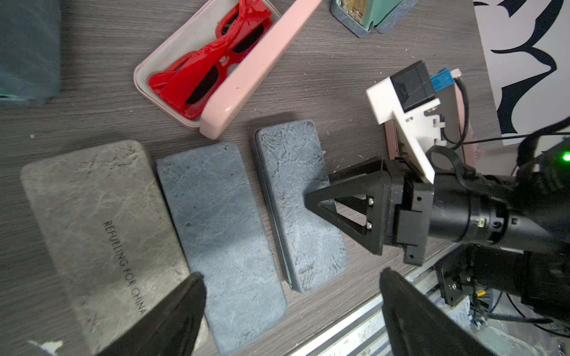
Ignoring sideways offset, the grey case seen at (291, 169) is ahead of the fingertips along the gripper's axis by 12 centimeters.
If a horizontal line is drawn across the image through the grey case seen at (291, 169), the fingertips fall below it.
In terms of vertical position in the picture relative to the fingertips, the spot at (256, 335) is further down.
